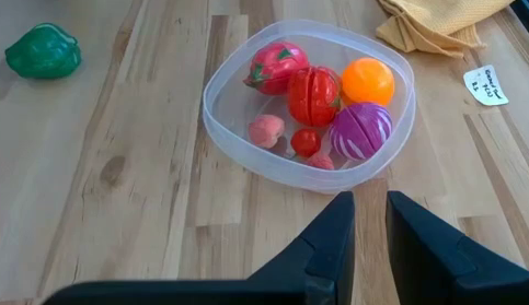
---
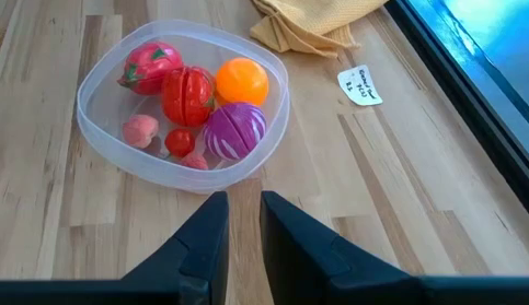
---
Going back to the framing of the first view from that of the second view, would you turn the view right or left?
Left.
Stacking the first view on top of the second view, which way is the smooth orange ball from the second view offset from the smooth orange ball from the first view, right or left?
Left.
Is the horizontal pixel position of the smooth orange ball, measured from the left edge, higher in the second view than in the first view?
No.
